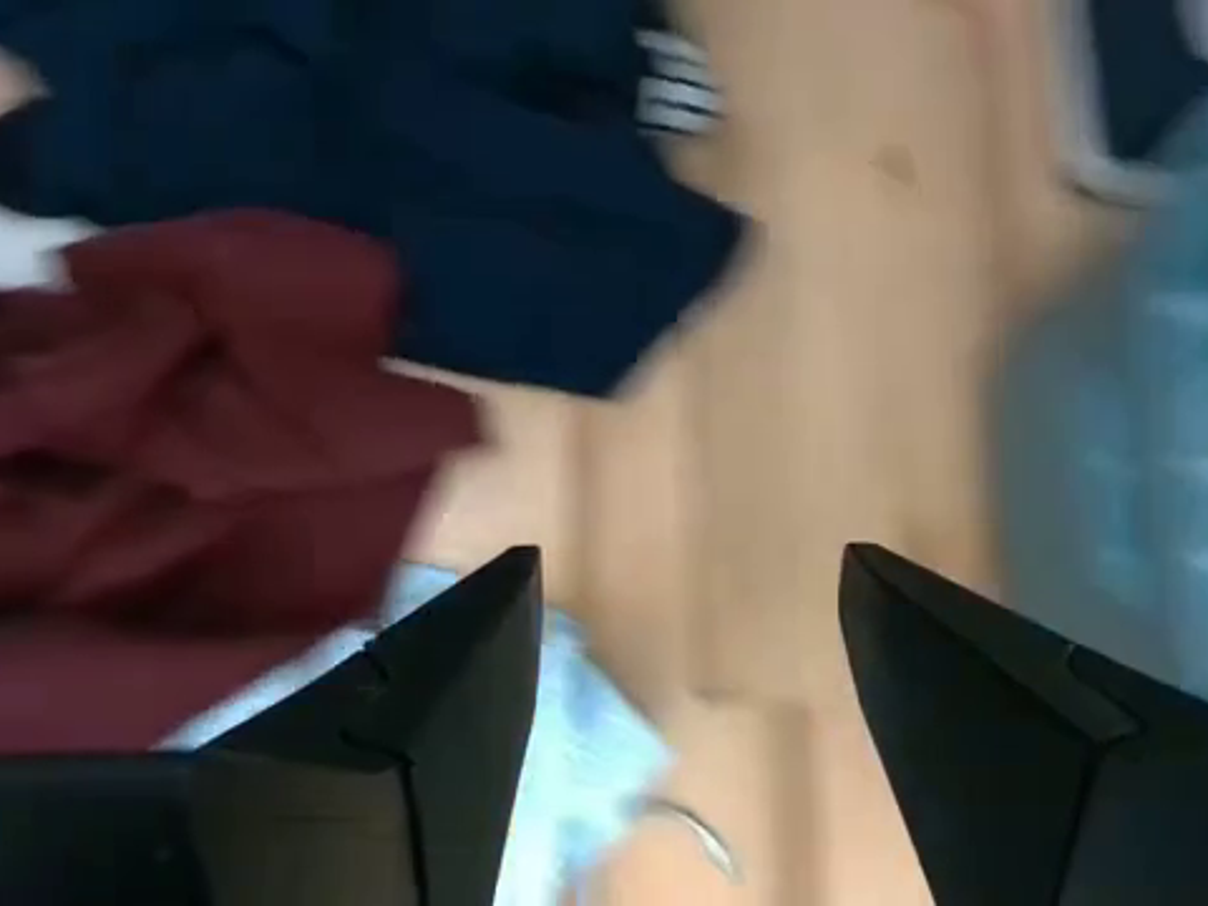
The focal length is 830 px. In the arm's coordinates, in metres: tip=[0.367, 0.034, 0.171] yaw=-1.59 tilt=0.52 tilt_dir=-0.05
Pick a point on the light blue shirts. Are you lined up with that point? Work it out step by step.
Light blue shirts: at (562, 718)
Where the gripper would land: (651, 584)
Error right in the image: about -0.029 m
Error up in the image: about -0.043 m
Image right, in the arm's axes = (cos(yaw), sin(yaw)) = (cos(-1.59), sin(-1.59)) = (-0.019, -1.000)
Image up, in the arm's axes = (-sin(yaw), cos(yaw)) = (1.000, -0.019)
Move = error right * image right + error up * image up = -0.029 * (-0.019, -1.000) + (-0.043) * (1.000, -0.019) = (-0.042, 0.030) m
New position = tip + move = (0.367, 0.034) + (-0.042, 0.030) = (0.325, 0.064) m
Length of the move = sqrt((-0.042)^2 + 0.030^2) = 0.052 m
Lined up (within 0.02 m)? 0.052 >= 0.02, so no
